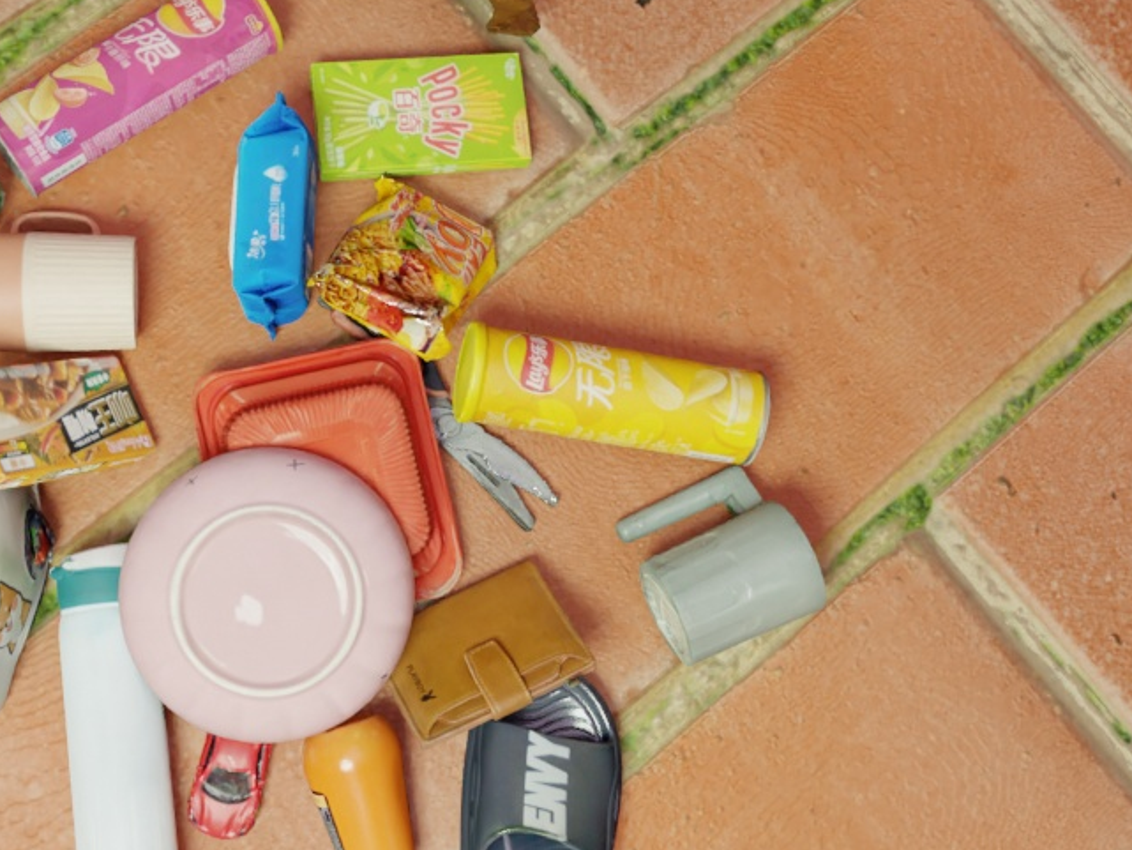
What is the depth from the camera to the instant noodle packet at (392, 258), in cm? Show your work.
Opposite edges: (345, 232), (472, 303)
True span parallel to the image plane ≈ 10.2 cm
Span in the image = √((472 - 345)² + (303 - 232)²) = 145 px
Focal length ≈ 1620 px
Distance from the camera = focal length · true span / span in the image = 1620 · 10.2 / 145 = 114.0 cm
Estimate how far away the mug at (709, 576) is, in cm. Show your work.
Opposite edges: (644, 599), (800, 526)
True span parallel to the image plane ≈ 12.0 cm
Span in the image = √((800 - 644)² + (599 - 526)²) = 172 px
Distance from the camera = focal length · true span / span in the image = 1620 · 12.0 / 172 = 113.0 cm
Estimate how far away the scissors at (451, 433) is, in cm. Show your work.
Opposite edges: (334, 314), (534, 520)
True span parallel to the image plane ≈ 20.5 cm
Span in the image = √((534 - 334)² + (520 - 314)²) = 287 px
Distance from the camera = focal length · true span / span in the image = 1620 · 20.5 / 287 = 115.7 cm
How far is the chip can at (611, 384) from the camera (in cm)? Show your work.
Opposite edges: (455, 370), (767, 423)
True span parallel to the image plane ≈ 22.2 cm
Span in the image = √((767 - 455)² + (423 - 370)²) = 316 px
Distance from the camera = focal length · true span / span in the image = 1620 · 22.2 / 316 = 113.8 cm
